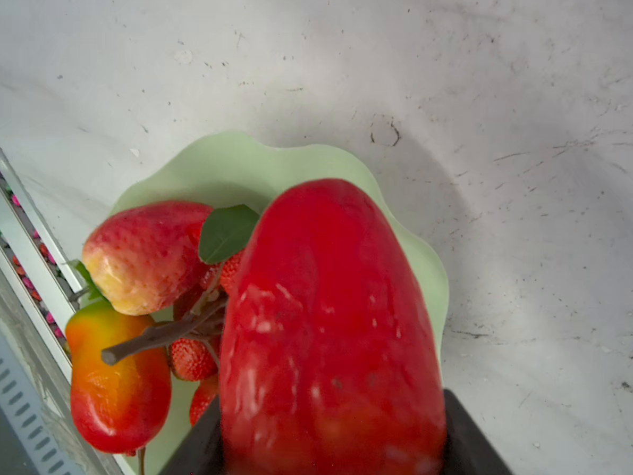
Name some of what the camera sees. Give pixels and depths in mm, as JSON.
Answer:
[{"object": "held strawberry", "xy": [330, 349], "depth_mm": 75}]

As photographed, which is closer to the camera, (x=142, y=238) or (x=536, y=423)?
(x=142, y=238)

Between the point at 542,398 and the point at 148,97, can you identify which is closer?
the point at 542,398

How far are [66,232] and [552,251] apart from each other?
37.5 centimetres

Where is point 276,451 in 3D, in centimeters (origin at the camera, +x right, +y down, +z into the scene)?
(-0.8, 3.9, 7.5)

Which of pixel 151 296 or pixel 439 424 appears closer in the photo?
pixel 439 424

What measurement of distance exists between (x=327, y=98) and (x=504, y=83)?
0.394 ft

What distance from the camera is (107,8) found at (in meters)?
0.28

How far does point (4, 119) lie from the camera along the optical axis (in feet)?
1.01

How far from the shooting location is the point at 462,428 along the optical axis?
3.09 inches

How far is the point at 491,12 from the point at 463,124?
0.07 m

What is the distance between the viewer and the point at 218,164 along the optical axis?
21.9cm

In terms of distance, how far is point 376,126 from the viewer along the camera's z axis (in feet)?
0.81

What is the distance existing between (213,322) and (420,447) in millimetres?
145

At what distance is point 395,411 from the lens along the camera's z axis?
0.07m

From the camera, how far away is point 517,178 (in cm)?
23.4

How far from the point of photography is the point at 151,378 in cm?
21.3

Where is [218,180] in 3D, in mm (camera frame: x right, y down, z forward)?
(-61, -35, 226)
